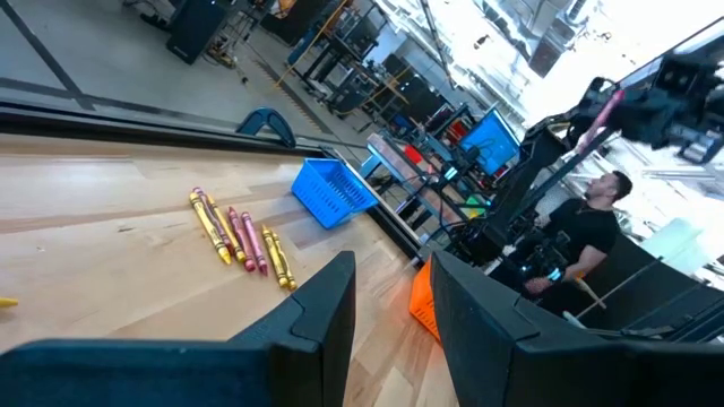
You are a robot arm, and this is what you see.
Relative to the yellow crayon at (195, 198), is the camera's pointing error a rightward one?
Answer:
yes
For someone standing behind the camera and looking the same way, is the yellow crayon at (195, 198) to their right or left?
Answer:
left
